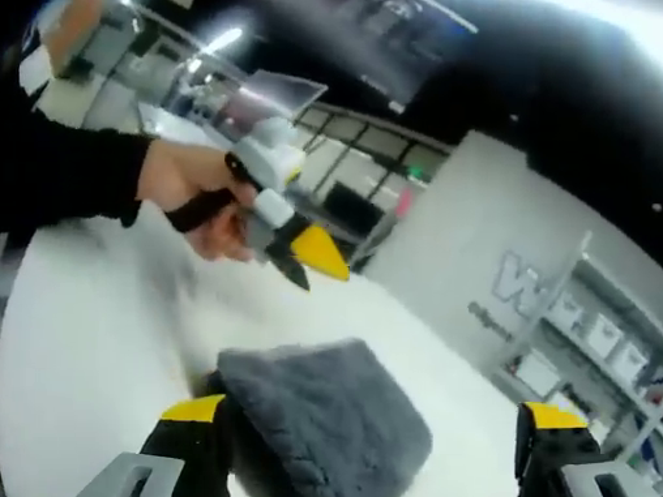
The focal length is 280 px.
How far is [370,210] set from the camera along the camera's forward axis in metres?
3.633

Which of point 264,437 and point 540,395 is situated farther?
point 540,395

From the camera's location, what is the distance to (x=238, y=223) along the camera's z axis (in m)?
0.287

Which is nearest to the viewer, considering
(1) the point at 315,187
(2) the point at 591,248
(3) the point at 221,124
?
(3) the point at 221,124

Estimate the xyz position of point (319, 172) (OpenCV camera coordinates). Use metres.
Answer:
(-0.230, -1.292, 4.612)

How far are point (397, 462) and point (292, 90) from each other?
68.3cm

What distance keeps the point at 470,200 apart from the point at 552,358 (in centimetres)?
179.3

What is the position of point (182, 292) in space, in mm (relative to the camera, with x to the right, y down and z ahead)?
(-180, 48, 294)

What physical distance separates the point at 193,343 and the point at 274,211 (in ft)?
0.495

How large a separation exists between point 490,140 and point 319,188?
9.075ft

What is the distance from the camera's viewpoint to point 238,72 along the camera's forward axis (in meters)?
4.317

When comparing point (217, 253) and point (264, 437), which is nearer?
point (264, 437)

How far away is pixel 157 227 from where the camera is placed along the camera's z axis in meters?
0.379

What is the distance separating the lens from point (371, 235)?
111.88 inches

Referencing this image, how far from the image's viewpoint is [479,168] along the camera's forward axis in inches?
101.24

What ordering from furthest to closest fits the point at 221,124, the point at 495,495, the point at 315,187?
the point at 315,187, the point at 221,124, the point at 495,495

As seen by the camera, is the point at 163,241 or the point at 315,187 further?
the point at 315,187

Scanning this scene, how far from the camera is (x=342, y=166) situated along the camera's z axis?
437.5cm

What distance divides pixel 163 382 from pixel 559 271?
9.505 feet

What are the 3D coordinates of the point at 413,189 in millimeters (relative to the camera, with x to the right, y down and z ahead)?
(876, -657, 2899)

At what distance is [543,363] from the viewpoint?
155.8 cm

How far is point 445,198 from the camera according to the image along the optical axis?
2705 mm

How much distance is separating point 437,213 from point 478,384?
7.437 ft
